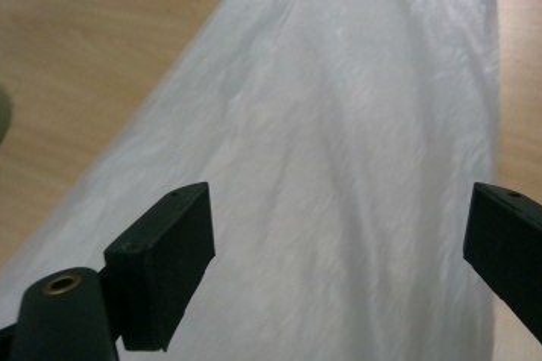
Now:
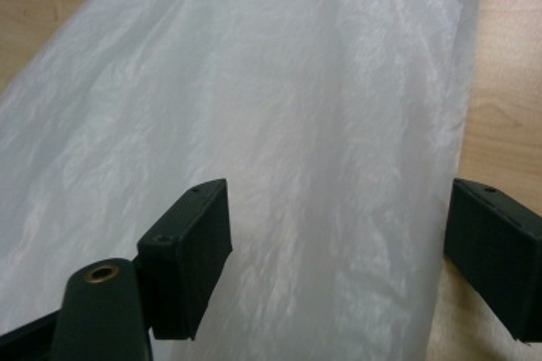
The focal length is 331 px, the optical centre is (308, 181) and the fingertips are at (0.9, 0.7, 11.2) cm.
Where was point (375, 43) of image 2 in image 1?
[435, 32]
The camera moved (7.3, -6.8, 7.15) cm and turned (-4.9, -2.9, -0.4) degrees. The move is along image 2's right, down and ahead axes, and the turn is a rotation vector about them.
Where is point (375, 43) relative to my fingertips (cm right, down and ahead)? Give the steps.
Match in image 1: (435, 32)
Lens distortion: small
Without the rotation = (435, 32) rotated by (4.9, 2.9, 0.4) degrees = (462, -6)
Parallax in x = 462 - 375 = 87 px
Pixels from centre = 462 - 308 = 154 px
Depth = (focal length * move right - pixels from centre * move ahead) / parallax = (331 * 7.3 - 154 * 7.15) / 87 = (2416.3 - 1101.1) / 87 = 1315.2 / 87 = 15.1 cm
Right of the camera = (x - centre x) * depth / focal length = (375 - 308) * 15.1 / 331 = 3.1 cm
Down from the camera = (y - centre y) * depth / focal length = (43 - 181) * 15.1 / 331 = -6.3 cm
Offset = (right, down, depth) - fingertips = (3.1, -6.3, 15.1) - (0.9, 0.7, 11.2) = (2.2, -7.0, 3.9) cm
Between the fingers? no
